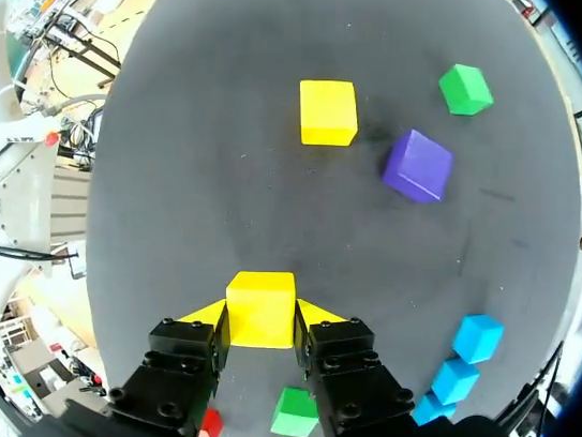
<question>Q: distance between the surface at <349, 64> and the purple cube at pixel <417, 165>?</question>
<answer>9.1 centimetres</answer>
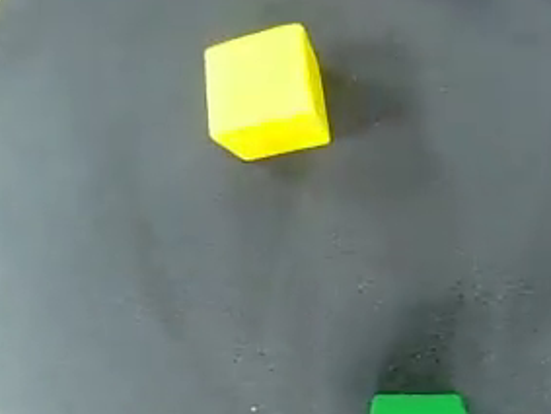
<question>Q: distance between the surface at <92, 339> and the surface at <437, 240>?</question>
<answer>13.8 centimetres</answer>
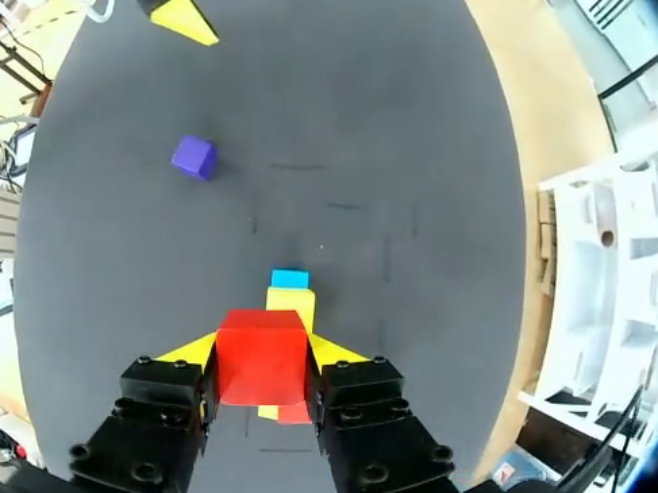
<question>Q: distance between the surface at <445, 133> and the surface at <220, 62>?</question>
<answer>27.6 centimetres</answer>
